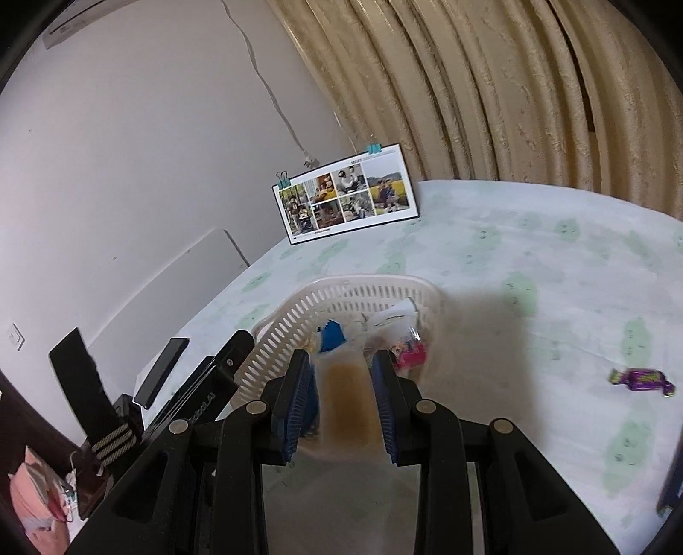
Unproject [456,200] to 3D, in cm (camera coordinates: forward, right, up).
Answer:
(43.7, 21.8, 16.8)

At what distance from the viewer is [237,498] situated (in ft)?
0.138

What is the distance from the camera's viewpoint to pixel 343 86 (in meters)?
0.882

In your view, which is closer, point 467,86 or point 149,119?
point 467,86

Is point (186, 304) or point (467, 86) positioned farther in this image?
point (186, 304)

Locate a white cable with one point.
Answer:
[272, 95]

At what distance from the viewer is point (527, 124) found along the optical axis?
545 mm

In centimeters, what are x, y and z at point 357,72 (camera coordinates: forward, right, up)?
(80.6, 7.5, 90.2)

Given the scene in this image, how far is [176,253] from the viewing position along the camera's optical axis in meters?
0.825

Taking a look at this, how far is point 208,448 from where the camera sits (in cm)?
6.3

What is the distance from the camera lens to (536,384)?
16.2 centimetres

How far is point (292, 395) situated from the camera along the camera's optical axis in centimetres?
8.6

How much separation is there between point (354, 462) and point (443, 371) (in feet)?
0.366

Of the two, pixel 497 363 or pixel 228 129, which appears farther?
pixel 228 129

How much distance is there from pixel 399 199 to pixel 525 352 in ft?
1.153

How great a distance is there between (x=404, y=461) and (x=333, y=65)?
49.97 inches

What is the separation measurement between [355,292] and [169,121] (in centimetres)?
97.8

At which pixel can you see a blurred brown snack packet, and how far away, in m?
(346,406), 0.107 m

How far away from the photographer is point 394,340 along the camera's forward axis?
0.199m
